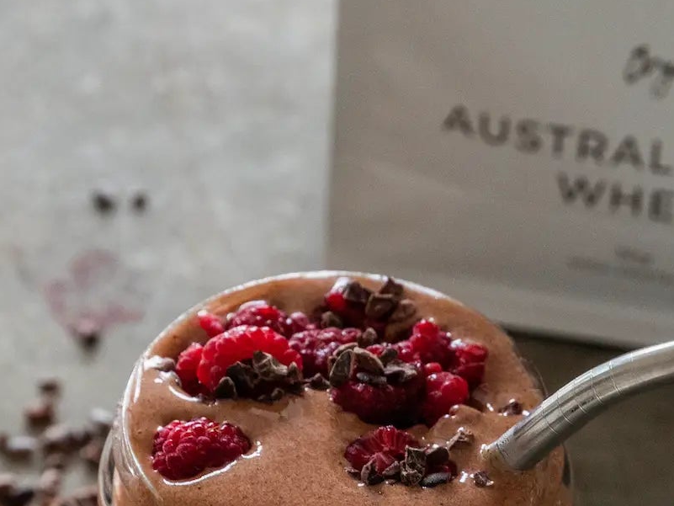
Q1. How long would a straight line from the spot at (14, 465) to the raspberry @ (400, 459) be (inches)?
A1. 7.1 inches

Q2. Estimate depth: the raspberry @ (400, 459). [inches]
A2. 20.9 inches

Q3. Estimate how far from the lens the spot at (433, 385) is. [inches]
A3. 21.4 inches

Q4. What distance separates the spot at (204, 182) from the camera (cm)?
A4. 78.4 centimeters

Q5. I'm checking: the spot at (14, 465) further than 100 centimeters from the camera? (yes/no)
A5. no

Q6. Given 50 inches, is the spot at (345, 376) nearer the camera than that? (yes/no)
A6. yes

